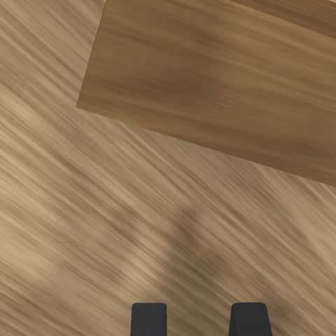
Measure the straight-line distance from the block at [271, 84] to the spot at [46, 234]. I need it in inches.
5.2 inches
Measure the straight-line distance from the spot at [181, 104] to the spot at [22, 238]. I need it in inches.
4.8 inches
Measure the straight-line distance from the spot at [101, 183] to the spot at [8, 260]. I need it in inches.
2.4 inches
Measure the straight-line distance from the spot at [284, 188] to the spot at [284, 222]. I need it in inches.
0.7 inches
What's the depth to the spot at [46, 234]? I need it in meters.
0.239 meters
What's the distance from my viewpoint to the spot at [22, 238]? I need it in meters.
0.240 meters
